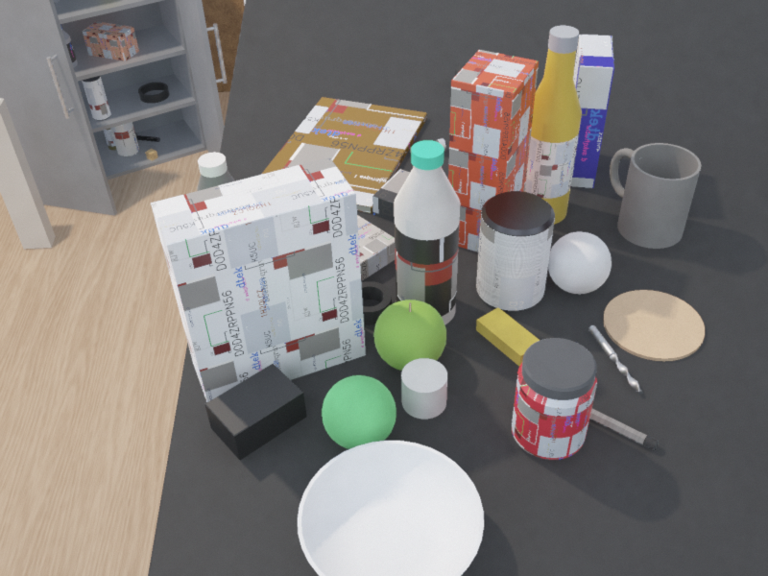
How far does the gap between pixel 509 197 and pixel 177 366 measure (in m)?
1.301

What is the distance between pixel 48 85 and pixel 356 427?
179.7cm

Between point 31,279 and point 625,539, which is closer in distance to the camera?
point 625,539

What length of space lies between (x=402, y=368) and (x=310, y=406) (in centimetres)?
9.6

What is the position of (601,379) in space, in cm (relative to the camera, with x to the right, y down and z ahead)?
(21.3, 9.0, 80.7)

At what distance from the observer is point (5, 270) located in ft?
7.348

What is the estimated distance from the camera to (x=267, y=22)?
143.9 cm

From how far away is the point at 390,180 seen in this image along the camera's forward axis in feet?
3.338

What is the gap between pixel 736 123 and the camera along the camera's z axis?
1.152 metres

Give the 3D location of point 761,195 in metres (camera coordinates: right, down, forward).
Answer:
(0.470, -0.115, 1.025)

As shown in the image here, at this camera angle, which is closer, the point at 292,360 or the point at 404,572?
the point at 404,572

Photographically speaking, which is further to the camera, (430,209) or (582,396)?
(430,209)

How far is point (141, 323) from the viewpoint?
2.072 metres

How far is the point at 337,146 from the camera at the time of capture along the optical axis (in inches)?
43.92

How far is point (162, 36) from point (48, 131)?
483mm

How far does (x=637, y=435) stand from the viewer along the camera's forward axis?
29.28 inches

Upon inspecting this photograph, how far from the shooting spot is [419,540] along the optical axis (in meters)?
0.677
